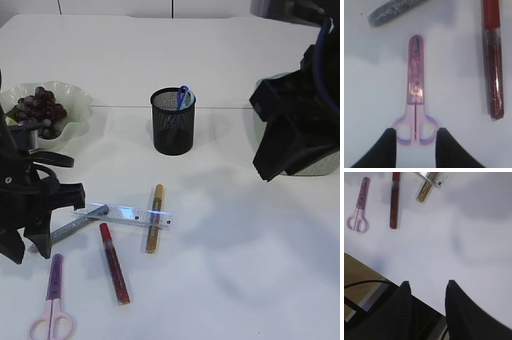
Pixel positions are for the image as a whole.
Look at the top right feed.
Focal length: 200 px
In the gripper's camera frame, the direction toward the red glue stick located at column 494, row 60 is up.
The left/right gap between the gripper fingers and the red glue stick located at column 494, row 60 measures 7.5 cm to the right.
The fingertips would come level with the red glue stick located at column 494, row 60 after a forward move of 8.8 cm.
